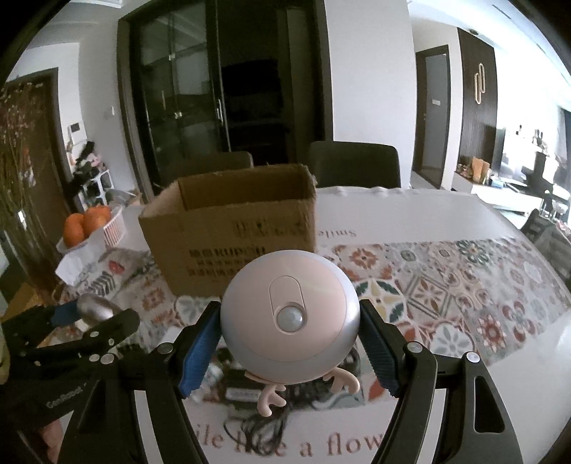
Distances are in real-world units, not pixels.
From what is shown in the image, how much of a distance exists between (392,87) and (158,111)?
1672 mm

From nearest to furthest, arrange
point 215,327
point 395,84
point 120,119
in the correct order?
point 215,327 < point 395,84 < point 120,119

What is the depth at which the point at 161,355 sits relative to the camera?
0.06 meters

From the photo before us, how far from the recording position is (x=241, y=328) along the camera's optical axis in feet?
0.29

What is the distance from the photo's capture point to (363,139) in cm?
126.9

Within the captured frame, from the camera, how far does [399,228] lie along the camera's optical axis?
0.44 meters

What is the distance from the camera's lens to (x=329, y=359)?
0.08 meters

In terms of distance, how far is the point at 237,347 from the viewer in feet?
0.29

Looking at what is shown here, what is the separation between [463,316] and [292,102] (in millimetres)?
1585

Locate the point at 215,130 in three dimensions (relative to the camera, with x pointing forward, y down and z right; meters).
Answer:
(1.354, -0.826, -0.527)

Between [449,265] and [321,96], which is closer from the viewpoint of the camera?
[449,265]

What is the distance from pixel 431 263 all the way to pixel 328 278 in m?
0.35

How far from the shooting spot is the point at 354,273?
0.34 metres

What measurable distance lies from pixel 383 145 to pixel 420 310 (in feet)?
2.27

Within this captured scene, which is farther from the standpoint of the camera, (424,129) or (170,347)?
(424,129)

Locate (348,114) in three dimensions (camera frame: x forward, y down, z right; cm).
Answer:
(117.6, -83.0, 37.4)

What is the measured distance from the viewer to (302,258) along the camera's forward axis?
0.344 ft

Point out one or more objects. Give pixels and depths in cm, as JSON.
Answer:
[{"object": "flowery cloth", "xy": [446, 286], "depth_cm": 29.6}]
